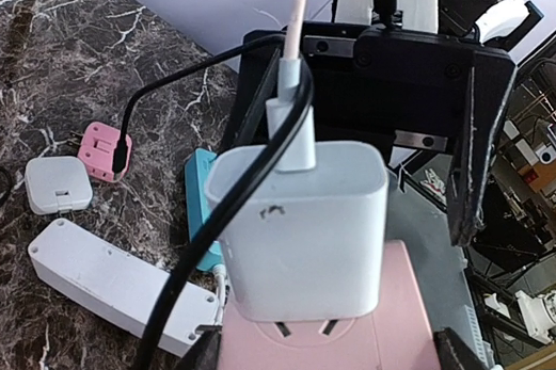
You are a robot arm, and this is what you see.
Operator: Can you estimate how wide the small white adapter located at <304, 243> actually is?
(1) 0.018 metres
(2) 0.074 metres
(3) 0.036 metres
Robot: 3
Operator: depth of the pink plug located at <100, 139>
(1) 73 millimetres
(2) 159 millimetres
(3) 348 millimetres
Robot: 3
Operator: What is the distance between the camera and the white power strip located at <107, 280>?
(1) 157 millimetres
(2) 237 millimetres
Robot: 2
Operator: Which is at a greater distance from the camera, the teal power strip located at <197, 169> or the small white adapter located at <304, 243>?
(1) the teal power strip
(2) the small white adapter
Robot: 1
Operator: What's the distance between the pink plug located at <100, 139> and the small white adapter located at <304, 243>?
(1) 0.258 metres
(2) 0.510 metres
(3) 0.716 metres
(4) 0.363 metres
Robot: 4
